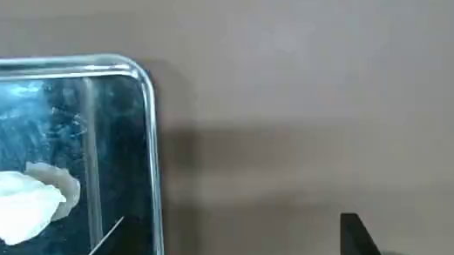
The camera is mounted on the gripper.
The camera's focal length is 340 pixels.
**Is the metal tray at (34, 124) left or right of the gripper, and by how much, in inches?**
Roughly 5.7 inches to the left.

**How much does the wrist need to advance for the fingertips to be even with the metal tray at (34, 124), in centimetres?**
7.4 centimetres in the pointing direction.

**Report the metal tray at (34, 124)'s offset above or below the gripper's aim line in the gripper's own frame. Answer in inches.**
Move 1.2 inches up.

